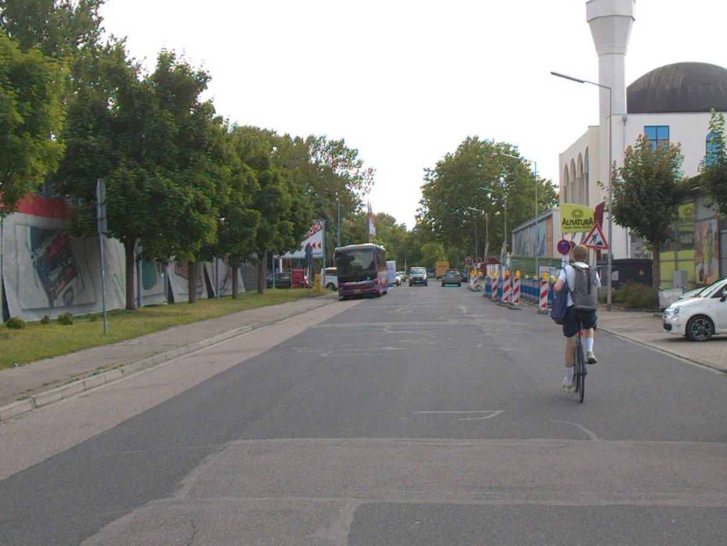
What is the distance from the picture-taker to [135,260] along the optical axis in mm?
36855

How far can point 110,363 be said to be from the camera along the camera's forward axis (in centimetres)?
1999

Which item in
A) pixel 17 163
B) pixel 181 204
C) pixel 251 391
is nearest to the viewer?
pixel 251 391

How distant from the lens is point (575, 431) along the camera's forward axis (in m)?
9.86

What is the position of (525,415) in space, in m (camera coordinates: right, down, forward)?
(1.78, 1.49, 10.73)

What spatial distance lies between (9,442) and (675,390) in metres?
8.36

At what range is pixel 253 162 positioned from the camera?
177 feet

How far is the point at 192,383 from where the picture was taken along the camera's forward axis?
51.8 feet

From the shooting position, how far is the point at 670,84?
249 feet

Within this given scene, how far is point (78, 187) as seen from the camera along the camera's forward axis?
34.0 m

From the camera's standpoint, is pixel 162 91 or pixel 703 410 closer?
pixel 703 410

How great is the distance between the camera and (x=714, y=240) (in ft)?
136

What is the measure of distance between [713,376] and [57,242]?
25570 millimetres

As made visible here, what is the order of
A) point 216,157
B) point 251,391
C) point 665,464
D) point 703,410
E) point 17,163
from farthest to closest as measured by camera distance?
point 216,157
point 17,163
point 251,391
point 703,410
point 665,464

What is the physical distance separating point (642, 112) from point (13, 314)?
5656cm

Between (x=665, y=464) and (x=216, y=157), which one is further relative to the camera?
(x=216, y=157)

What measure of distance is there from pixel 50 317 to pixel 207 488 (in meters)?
27.5

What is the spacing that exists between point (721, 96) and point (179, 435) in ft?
235

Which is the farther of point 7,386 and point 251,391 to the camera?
point 7,386

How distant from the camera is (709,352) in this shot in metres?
19.3

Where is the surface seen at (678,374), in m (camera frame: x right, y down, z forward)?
(5.01, 1.53, 15.40)

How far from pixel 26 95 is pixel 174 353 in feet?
23.5

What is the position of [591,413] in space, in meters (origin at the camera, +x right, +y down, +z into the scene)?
(2.54, 1.49, 10.89)
